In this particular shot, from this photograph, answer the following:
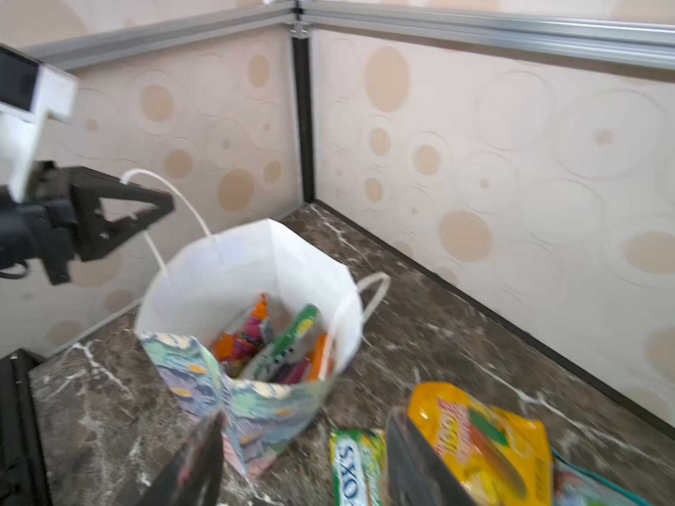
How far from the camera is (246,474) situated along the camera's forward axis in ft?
1.312

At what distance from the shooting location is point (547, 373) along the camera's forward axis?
0.546 metres

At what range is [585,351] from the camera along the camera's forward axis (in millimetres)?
566

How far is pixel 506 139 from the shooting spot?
0.498 metres

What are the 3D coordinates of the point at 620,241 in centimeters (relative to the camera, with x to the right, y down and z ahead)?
(38.1, -1.5, 46.3)

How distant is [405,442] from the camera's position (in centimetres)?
7.9

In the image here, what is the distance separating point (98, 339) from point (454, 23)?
0.783 metres

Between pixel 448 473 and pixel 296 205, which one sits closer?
pixel 448 473

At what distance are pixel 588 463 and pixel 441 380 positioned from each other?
0.199 metres

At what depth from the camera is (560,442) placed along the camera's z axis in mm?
477

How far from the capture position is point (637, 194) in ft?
1.397

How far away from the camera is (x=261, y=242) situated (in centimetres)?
38.8

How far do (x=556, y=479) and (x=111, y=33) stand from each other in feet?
2.733

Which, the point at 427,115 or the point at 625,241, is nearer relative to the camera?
the point at 625,241

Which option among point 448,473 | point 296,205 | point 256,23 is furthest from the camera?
point 296,205

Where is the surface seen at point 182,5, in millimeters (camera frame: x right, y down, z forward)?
(-260, -386, 481)

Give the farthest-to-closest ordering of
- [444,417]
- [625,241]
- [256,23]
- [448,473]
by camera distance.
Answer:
[256,23] > [625,241] > [444,417] > [448,473]

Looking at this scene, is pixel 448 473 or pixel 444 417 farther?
pixel 444 417

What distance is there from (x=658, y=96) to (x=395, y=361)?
17.85 inches

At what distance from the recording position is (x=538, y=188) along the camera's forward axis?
50.0 centimetres

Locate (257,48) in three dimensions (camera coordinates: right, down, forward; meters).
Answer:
(-0.166, -0.392, 0.610)

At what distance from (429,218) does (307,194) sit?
1.226ft

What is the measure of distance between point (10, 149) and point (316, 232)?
2.010 ft
